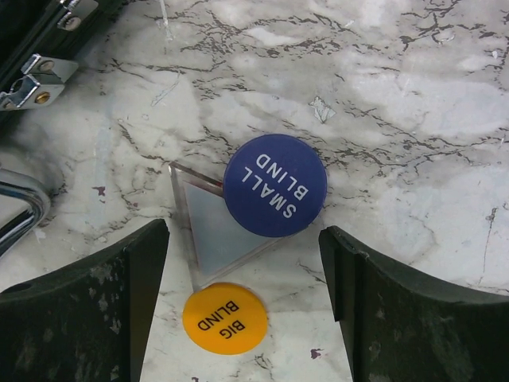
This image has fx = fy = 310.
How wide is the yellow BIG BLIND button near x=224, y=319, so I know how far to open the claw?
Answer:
approximately 5cm
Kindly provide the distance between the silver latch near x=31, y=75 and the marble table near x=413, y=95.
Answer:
approximately 15cm
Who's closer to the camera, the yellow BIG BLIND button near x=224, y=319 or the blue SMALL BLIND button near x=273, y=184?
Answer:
the blue SMALL BLIND button
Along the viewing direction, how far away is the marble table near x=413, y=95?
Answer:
approximately 13cm
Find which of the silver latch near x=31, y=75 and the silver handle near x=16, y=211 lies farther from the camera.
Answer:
the silver handle
